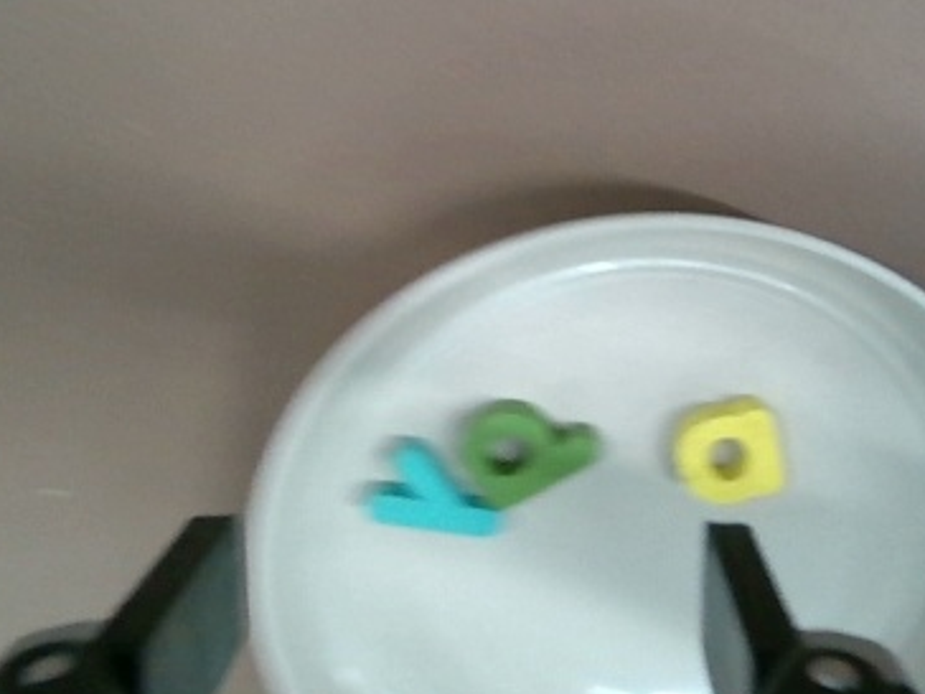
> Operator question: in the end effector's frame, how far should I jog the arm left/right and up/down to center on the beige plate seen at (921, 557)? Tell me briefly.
The gripper should go 109 mm right and 41 mm down.
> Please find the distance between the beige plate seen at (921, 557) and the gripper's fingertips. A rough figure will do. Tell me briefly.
Looks like 142 mm.
